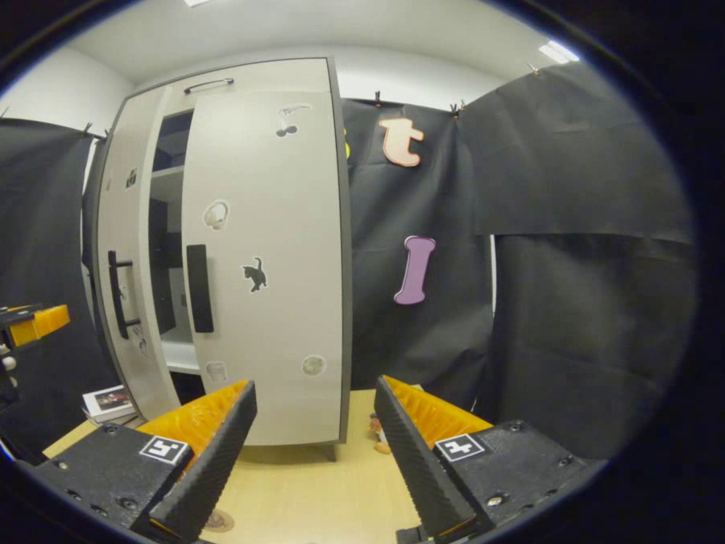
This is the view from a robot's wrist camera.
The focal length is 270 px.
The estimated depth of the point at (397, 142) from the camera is 99.2 cm.
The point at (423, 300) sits 106.8 cm from the camera.
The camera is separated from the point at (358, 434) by 65.2 cm.
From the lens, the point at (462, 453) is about 6.5 cm away.
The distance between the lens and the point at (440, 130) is 100.6 cm.
